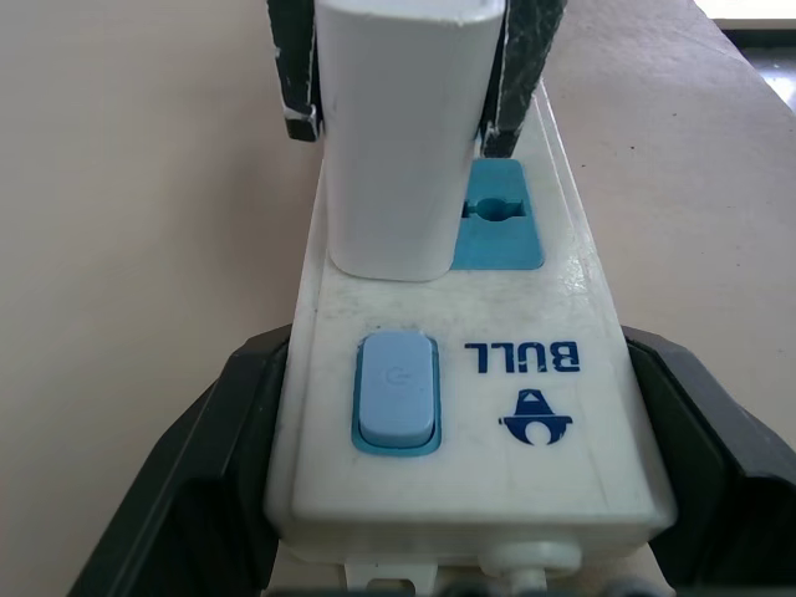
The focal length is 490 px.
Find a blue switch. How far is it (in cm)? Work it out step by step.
Pixel: (396, 391)
Edge pixels: (396, 331), (396, 454)
Size in the image = 454 - 331 = 123 px
Actual size ≈ 2.0 cm
Depth = focal length * actual size / size in the image = 490 * 2.0 / 123 = 8.0 cm
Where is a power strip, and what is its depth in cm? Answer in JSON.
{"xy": [459, 412], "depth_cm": 7.7}
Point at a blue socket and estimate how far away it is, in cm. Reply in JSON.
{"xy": [500, 230], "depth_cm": 10.1}
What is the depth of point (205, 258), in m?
0.131
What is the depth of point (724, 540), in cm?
6.3
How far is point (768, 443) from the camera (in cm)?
6.2
